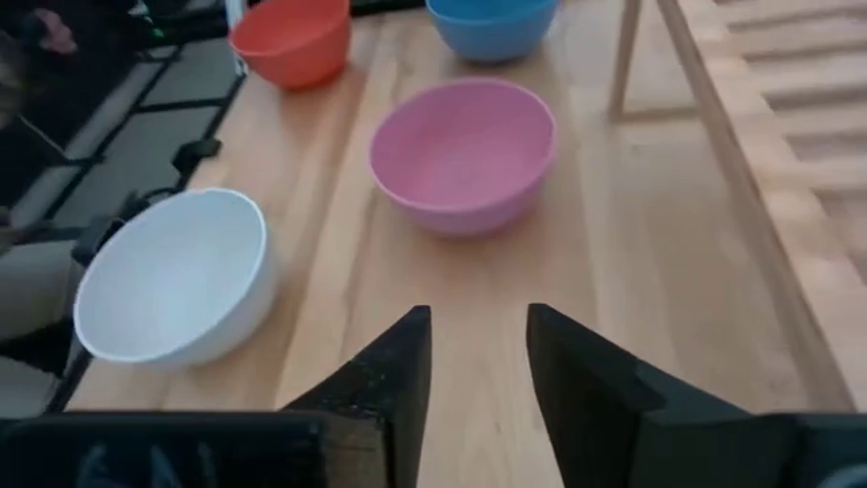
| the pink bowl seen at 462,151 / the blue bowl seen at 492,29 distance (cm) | 13 |
